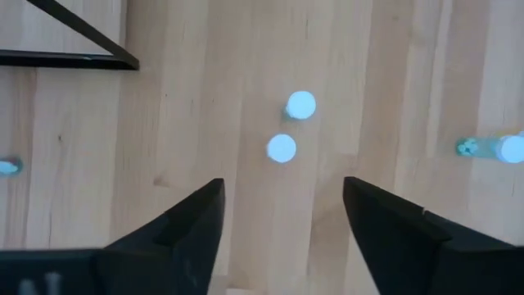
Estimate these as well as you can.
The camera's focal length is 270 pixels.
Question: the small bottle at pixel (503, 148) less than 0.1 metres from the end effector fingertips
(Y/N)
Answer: N

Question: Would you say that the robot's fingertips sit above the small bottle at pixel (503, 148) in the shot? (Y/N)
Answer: N

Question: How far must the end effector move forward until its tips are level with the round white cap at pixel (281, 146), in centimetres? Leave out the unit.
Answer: 13.6

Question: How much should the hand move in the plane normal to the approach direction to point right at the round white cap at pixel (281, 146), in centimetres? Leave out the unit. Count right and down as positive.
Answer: [0.8, 3.2]

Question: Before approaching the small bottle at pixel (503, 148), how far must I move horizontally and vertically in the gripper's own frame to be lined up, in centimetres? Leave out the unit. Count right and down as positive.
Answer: [22.6, 3.7]

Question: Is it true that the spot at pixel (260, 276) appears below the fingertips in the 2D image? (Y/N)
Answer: Y

